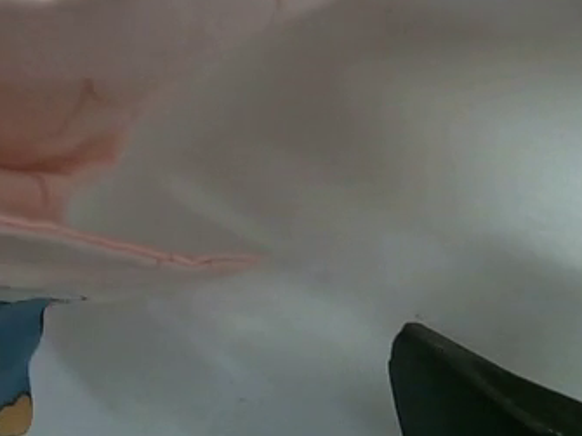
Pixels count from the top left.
So how far away from us is the surface at column 563, row 157 in this picture?
A) 29.2 cm B) 17.7 cm
B
the depth at the surface at column 148, row 330?
A) 21.7 cm B) 8.3 cm C) 35.2 cm D) 13.4 cm
A
Tell me how far into the scene the surface at column 209, row 270 sits, measured from the camera.
A) 10.1 cm B) 21.2 cm
B
Need depth of the surface at column 221, row 369 from the camera.
A) 11.1 cm B) 70.0 cm C) 37.9 cm D) 20.5 cm
D
Tell me how far into the scene the surface at column 297, row 145 sits, measured from the camera.
A) 10.3 cm B) 20.6 cm
B
Tell me the distance between the surface at column 148, row 330 and the surface at column 209, row 270.
2.9 cm
How far apart, point to point, are the surface at column 297, row 145 and the surface at column 221, row 369?
A) 3.7 cm B) 1.0 cm C) 7.1 cm D) 1.9 cm
C
Looking at this photo, what's the depth of the surface at column 303, row 235?
A) 35.7 cm B) 20.2 cm C) 11.4 cm
B
